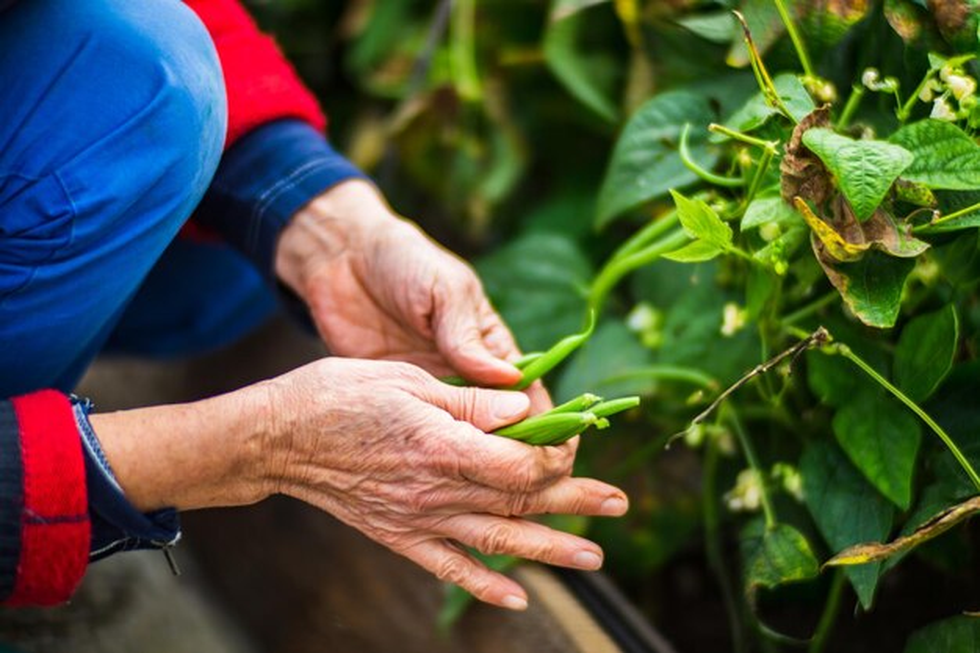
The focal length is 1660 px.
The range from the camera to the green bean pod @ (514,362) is 80.2 cm.
